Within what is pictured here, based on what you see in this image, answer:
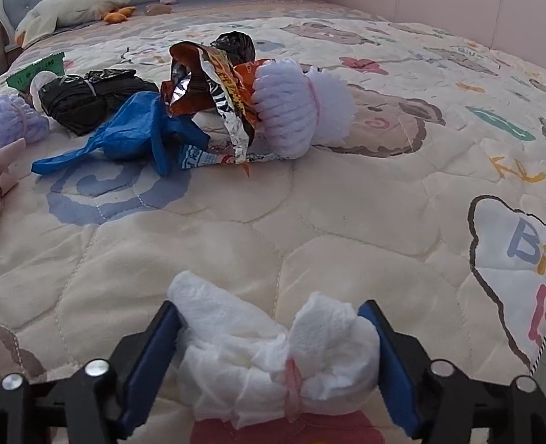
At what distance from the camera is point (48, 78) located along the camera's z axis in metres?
0.26

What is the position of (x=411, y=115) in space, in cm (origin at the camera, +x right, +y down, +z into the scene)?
(14.3, -11.0, 29.0)

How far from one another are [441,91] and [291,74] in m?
0.34

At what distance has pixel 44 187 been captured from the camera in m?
0.17

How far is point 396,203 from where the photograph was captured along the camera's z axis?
188 mm

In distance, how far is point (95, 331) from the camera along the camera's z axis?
0.363 feet

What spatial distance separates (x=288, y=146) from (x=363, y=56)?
1.400ft

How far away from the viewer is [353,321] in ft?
0.27

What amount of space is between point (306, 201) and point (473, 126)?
0.870 ft

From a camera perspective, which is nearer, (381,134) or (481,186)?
(481,186)

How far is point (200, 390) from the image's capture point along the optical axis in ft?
0.29

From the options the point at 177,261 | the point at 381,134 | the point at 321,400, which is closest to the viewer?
the point at 321,400

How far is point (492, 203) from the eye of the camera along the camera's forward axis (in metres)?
0.20

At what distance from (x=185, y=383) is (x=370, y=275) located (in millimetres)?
98

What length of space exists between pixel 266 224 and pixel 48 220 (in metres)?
0.13

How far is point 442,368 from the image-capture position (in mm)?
69

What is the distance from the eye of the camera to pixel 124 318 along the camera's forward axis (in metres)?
0.12

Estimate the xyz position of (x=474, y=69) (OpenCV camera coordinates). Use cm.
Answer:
(52.5, -39.6, 62.4)

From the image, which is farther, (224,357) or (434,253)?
(434,253)

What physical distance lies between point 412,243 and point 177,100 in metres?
0.16

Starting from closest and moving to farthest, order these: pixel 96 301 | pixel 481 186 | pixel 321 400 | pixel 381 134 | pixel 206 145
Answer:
pixel 321 400, pixel 96 301, pixel 206 145, pixel 481 186, pixel 381 134

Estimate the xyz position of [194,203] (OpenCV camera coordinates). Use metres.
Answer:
(-0.044, -0.010, 0.173)
